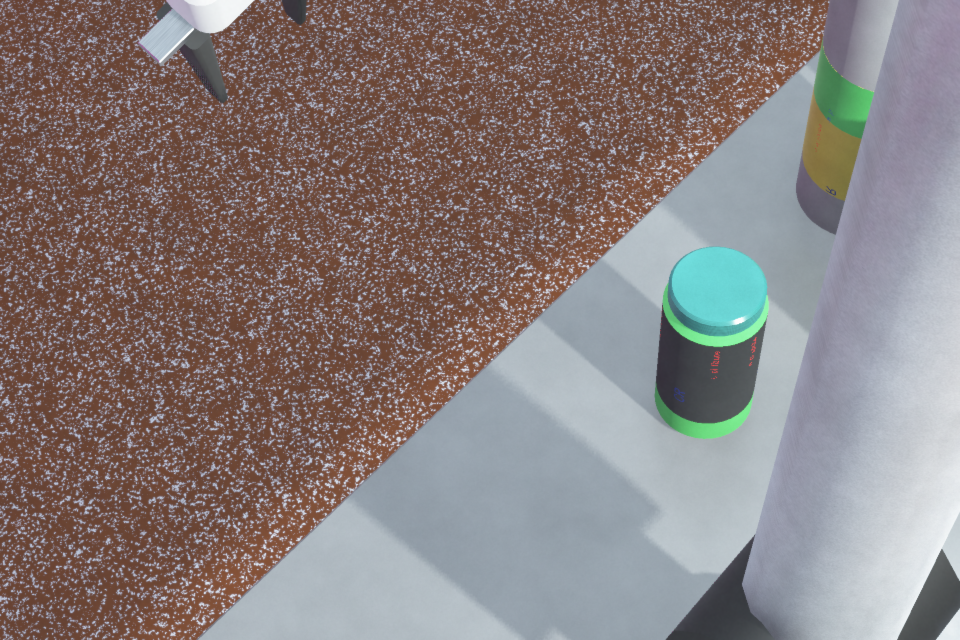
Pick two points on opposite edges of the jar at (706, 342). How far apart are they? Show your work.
Physical size: about 6.3 cm
Edge pixels: (660, 337), (761, 348)
Apparent size = sqrt((761 - 660)^2 + (348 - 337)^2) = 102 px
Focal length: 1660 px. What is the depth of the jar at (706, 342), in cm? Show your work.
Depth = focal length * physical size / apparent size = 1660 * 6.3 / 102 = 102.5 cm
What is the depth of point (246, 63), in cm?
260.2
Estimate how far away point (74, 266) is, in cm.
239.2
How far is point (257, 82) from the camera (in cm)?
257.9
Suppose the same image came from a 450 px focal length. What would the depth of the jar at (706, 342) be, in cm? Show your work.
Depth = focal length * physical size / apparent size = 450 * 6.3 / 102 = 27.8 cm
